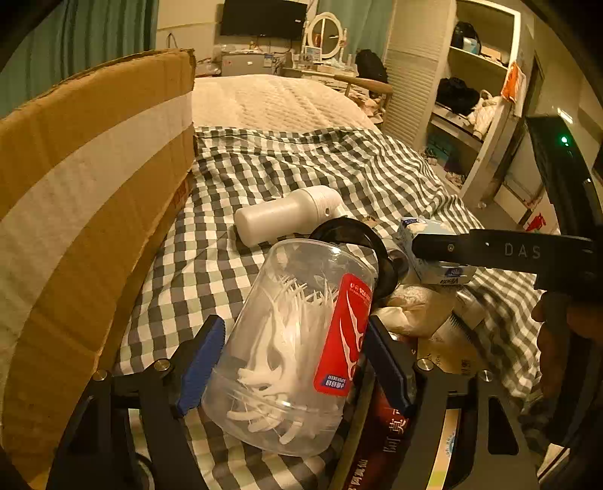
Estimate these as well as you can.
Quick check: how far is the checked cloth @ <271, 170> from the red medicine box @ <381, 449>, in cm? The distance is about 26.8cm.
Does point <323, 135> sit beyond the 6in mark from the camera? yep
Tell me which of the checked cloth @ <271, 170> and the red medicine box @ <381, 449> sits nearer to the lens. Looks like the red medicine box.
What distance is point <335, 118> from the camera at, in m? That's 0.339m.
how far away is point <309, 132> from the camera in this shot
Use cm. It's 31.2cm away.
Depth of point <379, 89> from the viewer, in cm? Somewhere near 119.0cm.
